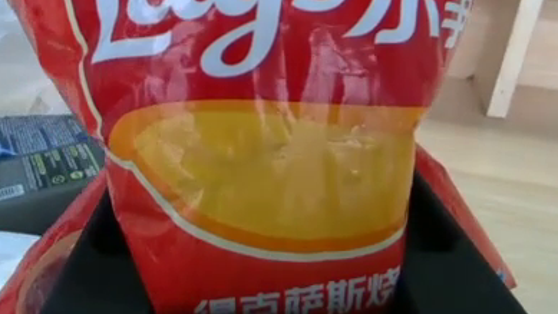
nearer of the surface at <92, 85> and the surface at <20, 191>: The surface at <92, 85>
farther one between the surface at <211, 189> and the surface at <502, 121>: The surface at <502, 121>
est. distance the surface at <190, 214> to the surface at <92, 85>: 0.022 metres
